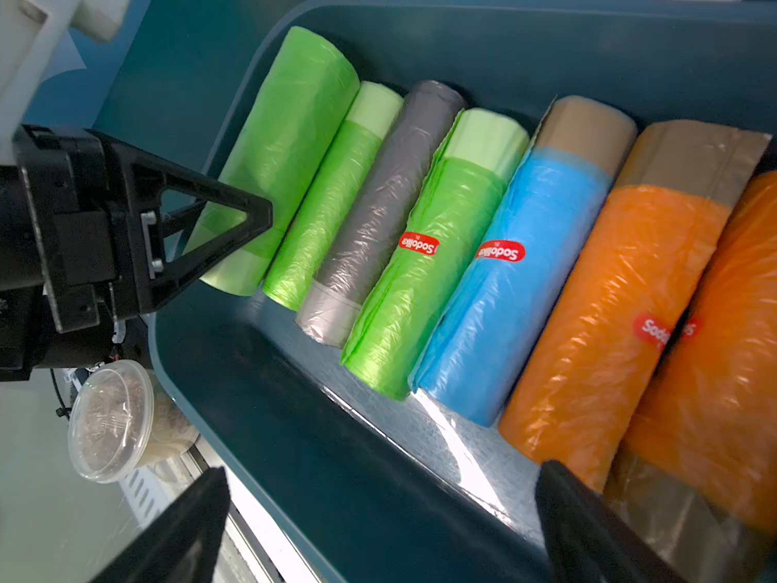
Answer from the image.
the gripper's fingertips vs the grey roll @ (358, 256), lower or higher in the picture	lower
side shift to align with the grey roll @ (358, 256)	1.0 cm left
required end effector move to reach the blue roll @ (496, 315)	5.5 cm right; 1.0 cm up; 7.8 cm forward
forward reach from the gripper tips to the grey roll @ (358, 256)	12.6 cm
